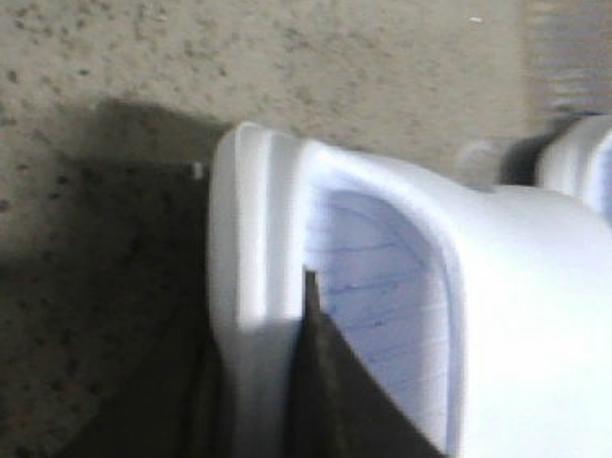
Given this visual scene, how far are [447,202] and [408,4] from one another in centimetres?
11.1

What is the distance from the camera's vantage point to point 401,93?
0.263 meters

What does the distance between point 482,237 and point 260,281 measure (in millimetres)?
89

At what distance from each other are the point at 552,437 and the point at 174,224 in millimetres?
114

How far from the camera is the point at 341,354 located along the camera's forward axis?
0.105m

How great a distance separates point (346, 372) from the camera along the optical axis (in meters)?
0.099

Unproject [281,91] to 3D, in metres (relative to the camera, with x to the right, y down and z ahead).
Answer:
(-0.006, -0.035, 0.200)

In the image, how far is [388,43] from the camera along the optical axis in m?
0.257

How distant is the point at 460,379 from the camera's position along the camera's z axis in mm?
185

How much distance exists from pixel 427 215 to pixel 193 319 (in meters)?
0.077

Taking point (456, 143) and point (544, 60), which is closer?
point (456, 143)

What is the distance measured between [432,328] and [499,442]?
32 millimetres

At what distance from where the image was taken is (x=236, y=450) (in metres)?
0.111

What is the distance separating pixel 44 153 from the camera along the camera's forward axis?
133 mm

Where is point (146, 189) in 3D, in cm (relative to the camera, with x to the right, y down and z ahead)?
(-3.1, -0.8, 15.5)

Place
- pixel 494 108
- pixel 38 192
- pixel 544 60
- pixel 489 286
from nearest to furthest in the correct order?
pixel 38 192 → pixel 489 286 → pixel 494 108 → pixel 544 60

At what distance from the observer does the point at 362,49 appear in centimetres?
24.0

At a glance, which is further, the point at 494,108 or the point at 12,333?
the point at 494,108

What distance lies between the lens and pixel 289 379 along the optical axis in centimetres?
11.5

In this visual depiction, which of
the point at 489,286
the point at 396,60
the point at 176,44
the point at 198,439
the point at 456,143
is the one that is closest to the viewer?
the point at 198,439

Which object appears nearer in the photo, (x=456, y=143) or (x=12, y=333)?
(x=12, y=333)

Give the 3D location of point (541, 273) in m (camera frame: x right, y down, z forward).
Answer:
(0.059, 0.011, 0.207)

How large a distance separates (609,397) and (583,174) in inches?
6.23
